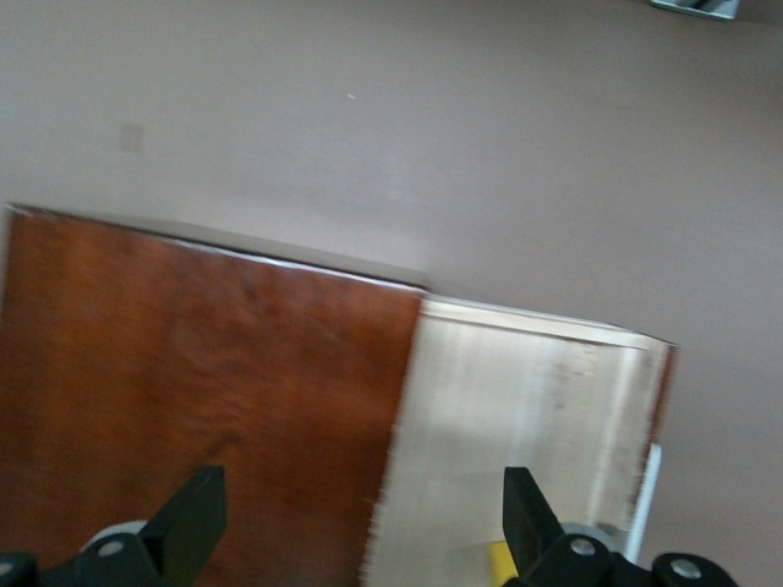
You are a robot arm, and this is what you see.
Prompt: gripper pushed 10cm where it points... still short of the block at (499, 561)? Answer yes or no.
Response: Yes

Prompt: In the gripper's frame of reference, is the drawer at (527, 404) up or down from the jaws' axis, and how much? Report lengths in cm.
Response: 4.6cm down

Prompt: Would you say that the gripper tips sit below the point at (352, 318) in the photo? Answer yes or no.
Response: Yes

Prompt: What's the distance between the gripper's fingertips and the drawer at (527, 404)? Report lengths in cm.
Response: 26.1cm

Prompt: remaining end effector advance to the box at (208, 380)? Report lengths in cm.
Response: 12.8cm

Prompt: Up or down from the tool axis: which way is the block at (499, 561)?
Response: Down

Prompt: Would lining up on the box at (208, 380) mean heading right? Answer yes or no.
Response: No

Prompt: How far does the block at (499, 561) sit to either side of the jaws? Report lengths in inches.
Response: 3.9in right

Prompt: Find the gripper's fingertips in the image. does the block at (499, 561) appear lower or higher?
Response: Lower

